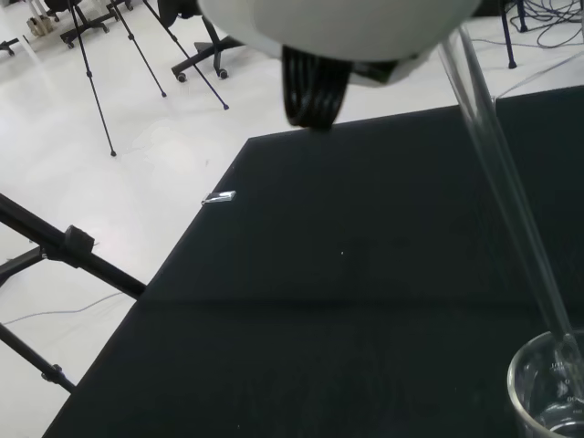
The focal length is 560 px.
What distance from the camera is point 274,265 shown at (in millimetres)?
581

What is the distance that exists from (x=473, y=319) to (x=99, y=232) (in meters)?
2.192

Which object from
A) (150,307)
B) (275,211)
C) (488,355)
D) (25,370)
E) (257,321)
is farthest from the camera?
(25,370)

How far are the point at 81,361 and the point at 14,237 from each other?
108.9 cm

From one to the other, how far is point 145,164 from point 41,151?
1080mm

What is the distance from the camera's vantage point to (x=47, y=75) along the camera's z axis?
496.2 centimetres

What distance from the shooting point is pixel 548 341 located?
0.301m

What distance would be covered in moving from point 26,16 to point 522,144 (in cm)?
776.7

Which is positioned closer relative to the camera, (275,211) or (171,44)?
(275,211)

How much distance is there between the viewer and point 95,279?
2.080m

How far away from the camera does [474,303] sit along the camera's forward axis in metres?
0.455

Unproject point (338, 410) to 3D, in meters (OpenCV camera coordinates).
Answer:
(0.033, 0.143, 0.419)

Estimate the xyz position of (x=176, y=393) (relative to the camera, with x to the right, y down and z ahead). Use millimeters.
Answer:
(-103, 151, 488)

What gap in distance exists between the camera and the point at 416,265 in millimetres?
511

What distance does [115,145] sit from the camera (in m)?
3.107

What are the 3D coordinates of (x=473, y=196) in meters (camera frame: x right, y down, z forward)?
(0.179, -0.023, 0.561)

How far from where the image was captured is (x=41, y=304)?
6.793 ft

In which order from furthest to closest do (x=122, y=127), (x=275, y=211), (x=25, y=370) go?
(x=122, y=127) > (x=25, y=370) > (x=275, y=211)

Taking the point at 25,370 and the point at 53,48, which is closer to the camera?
the point at 25,370

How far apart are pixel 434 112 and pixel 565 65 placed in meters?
1.754

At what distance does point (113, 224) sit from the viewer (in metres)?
2.420

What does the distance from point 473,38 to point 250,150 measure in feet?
7.054
